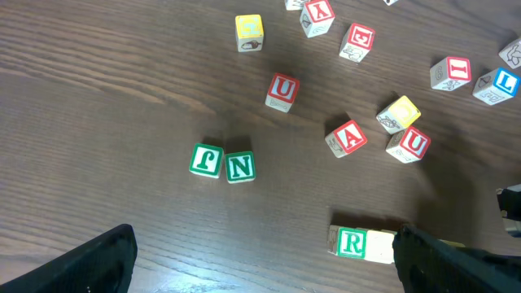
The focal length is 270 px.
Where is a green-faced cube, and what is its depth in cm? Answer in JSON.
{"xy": [207, 157], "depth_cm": 27.3}
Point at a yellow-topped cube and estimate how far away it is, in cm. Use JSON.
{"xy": [248, 28], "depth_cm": 30.6}
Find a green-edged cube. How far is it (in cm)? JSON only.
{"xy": [346, 238], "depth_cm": 26.9}
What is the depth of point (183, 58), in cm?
32.5
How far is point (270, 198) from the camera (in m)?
0.30
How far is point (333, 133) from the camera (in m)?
0.29
